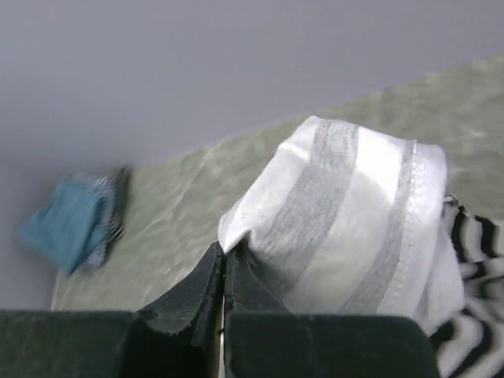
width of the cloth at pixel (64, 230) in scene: 17.8 cm
